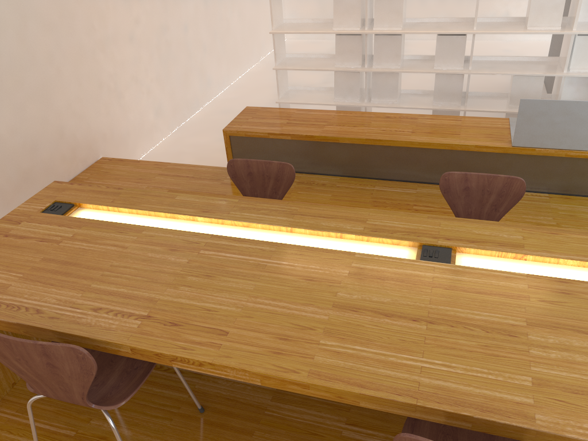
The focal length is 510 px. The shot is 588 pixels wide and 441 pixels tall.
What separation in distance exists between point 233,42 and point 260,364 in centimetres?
638

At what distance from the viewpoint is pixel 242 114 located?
14.1 feet

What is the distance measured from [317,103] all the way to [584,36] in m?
2.27

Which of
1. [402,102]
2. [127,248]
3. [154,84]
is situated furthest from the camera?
[154,84]

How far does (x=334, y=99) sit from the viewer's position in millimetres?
4891

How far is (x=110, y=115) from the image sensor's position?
4639mm

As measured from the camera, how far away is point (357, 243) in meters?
1.67

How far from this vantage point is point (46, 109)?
3.92 meters

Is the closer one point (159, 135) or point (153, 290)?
point (153, 290)

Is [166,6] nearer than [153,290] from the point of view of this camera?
No

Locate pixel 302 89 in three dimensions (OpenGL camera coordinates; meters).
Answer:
(0.09, 1.34, -5.24)

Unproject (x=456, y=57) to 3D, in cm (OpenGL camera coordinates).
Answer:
(140, 140, -439)

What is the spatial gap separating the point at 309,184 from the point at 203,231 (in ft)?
7.06

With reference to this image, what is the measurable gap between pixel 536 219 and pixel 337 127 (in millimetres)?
1550

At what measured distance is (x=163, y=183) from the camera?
406 centimetres

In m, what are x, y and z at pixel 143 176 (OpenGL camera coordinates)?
(-1.24, 0.36, -4.19)

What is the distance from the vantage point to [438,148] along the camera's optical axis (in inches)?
141

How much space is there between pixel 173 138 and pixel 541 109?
370 cm

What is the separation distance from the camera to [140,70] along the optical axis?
5.00 meters

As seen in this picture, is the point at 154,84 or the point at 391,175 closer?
the point at 391,175

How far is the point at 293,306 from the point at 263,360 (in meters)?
0.20

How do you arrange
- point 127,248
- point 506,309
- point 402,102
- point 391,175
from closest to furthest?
point 506,309
point 127,248
point 391,175
point 402,102

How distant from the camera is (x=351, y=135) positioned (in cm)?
377
